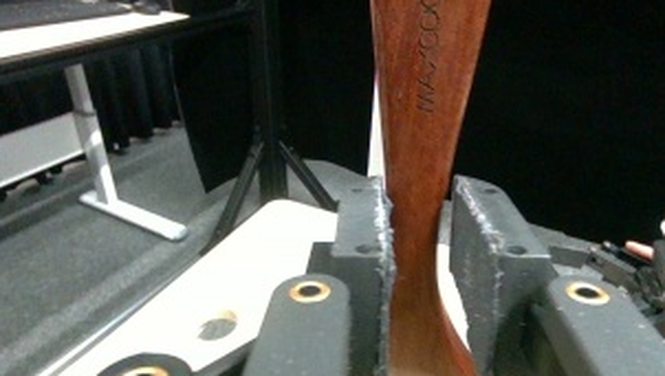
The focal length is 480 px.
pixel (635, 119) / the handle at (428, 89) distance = 1.14 meters
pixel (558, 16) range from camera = 1.00 meters
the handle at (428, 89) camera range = 0.08 meters
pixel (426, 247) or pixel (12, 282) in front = Pixel (426, 247)
